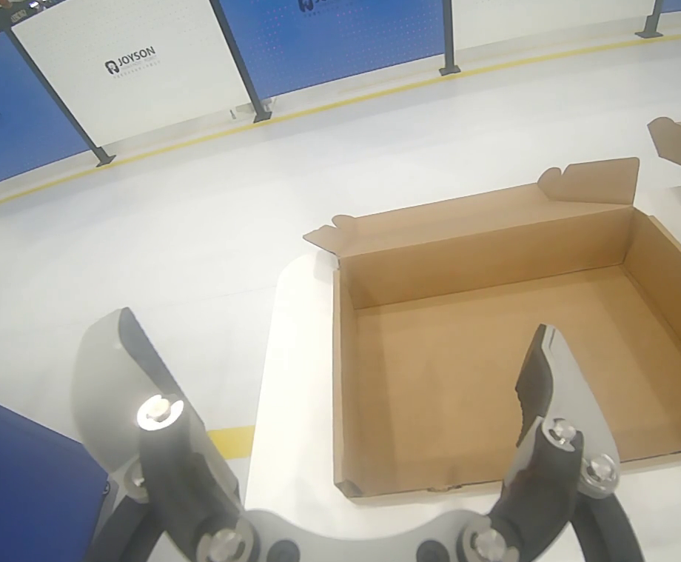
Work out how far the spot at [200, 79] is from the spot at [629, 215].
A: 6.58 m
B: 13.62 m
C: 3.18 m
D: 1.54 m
C
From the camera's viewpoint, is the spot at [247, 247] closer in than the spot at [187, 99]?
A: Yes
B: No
A
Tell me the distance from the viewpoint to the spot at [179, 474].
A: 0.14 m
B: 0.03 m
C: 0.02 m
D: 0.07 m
D
